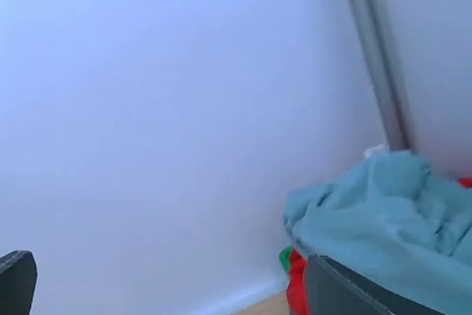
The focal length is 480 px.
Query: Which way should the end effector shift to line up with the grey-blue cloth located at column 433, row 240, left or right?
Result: right
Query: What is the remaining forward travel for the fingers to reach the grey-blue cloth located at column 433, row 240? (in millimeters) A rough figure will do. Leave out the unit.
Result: 159
